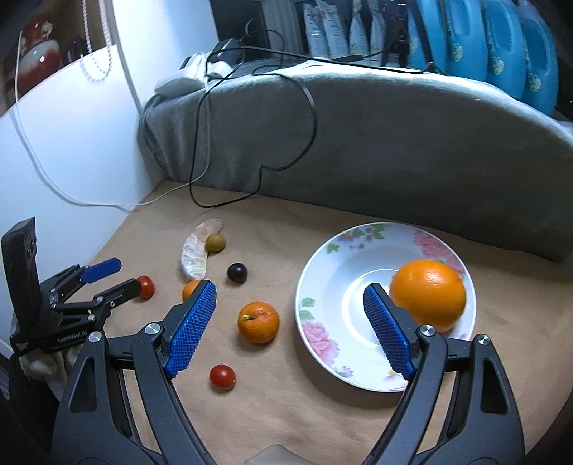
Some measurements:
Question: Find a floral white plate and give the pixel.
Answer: <322, 286>

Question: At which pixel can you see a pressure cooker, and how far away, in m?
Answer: not in this picture

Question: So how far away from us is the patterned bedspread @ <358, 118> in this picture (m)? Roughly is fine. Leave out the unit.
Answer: not found

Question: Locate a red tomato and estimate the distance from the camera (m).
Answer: <144, 286>, 0.24m

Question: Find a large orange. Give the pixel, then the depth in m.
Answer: <428, 295>, 0.14m

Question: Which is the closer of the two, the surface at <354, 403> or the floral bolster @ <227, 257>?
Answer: not in frame

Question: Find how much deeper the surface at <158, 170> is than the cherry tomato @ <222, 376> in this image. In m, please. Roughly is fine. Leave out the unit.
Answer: 0.29

